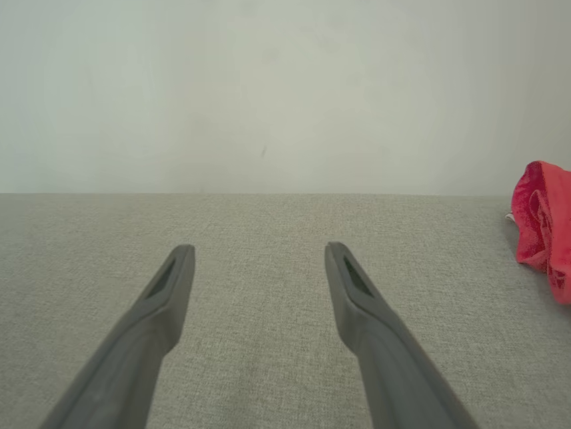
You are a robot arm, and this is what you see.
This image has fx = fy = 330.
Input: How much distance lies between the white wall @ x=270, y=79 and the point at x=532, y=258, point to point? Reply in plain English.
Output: From the white wall @ x=270, y=79 to the point at x=532, y=258 it is 38.4 cm.
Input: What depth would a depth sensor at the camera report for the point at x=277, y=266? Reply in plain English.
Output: In this image, the depth of the point at x=277, y=266 is roughly 24.6 cm.
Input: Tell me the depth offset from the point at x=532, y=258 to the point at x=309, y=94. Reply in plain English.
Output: Depth-wise, the point at x=309, y=94 exceeds the point at x=532, y=258 by 24.9 cm.
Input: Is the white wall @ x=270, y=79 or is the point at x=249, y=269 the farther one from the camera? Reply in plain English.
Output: Ranking the white wall @ x=270, y=79 and the point at x=249, y=269 by depth, the farther comes out as the white wall @ x=270, y=79.
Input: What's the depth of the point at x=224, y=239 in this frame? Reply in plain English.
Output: The distance between the lens and the point at x=224, y=239 is 28.4 cm.
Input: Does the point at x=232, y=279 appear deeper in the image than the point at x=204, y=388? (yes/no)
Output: Yes
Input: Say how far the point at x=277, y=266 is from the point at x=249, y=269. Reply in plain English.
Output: The Euclidean distance from the point at x=277, y=266 to the point at x=249, y=269 measures 2.2 cm.
